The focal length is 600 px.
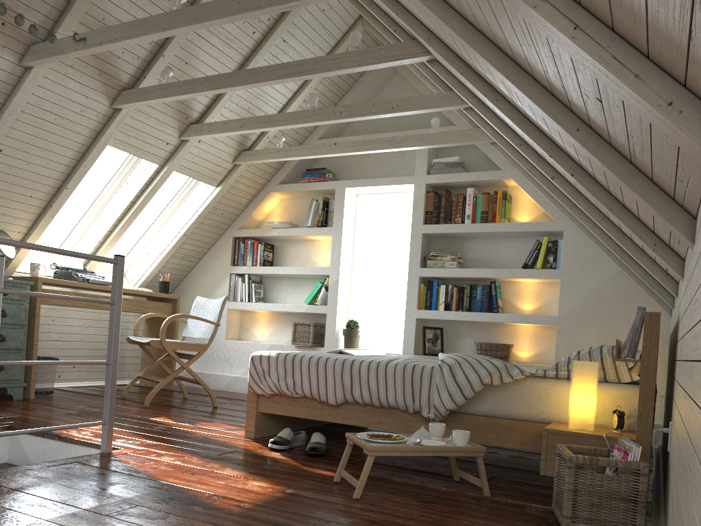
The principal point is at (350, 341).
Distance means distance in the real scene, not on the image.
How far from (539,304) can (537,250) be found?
1.34ft

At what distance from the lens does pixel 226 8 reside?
257cm

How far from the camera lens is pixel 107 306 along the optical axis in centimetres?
451

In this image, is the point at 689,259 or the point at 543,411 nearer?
the point at 689,259

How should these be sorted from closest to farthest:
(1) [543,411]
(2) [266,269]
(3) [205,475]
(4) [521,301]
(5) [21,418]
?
(3) [205,475], (1) [543,411], (5) [21,418], (4) [521,301], (2) [266,269]

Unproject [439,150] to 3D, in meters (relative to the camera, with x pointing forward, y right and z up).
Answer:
(4.79, 0.71, 1.52)

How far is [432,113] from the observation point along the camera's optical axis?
4.83 m

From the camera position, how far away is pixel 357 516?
1.85m

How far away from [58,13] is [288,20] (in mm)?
1455

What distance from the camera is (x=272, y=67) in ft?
10.4

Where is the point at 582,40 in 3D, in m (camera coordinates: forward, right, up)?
(0.81, 0.31, 0.41)

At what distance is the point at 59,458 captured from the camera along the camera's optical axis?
110 inches

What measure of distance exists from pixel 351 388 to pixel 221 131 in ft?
7.55

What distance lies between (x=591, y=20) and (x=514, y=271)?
11.8 ft

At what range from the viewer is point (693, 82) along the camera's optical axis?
73 centimetres

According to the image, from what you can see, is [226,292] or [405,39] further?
[226,292]

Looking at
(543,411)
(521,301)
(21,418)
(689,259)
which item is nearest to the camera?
(689,259)

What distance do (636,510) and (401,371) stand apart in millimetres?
1113

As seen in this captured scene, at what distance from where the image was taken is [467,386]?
244 centimetres

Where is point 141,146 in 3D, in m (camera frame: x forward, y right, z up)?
(4.14, -1.44, 1.34)

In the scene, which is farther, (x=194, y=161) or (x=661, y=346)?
(x=194, y=161)

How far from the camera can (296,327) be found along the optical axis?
5.08m

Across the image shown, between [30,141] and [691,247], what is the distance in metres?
3.65
